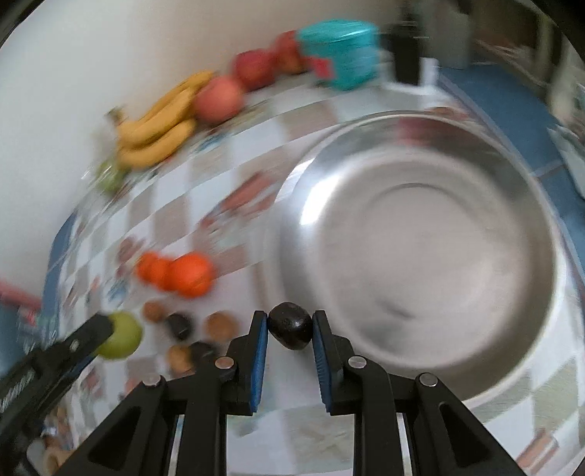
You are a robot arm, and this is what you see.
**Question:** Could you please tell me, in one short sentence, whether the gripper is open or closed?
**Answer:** The gripper is closed around a small dark object.

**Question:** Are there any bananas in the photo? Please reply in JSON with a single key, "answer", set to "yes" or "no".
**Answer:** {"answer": "yes"}

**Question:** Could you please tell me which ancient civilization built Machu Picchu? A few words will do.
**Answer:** The Inca civilization

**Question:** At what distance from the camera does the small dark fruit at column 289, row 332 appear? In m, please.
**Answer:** The small dark fruit at column 289, row 332 sits about 0.109 meters away.

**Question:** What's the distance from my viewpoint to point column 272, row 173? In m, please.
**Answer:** 0.236 meters from the camera.

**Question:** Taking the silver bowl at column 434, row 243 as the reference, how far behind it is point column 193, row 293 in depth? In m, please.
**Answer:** Close to 0.027 meters.

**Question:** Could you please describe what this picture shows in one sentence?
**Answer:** A gripper with black, ribbed fingers holds a small dark object beside a large metal bowl on a patterned tablecloth, with bananas and other fruit-like items nearby.

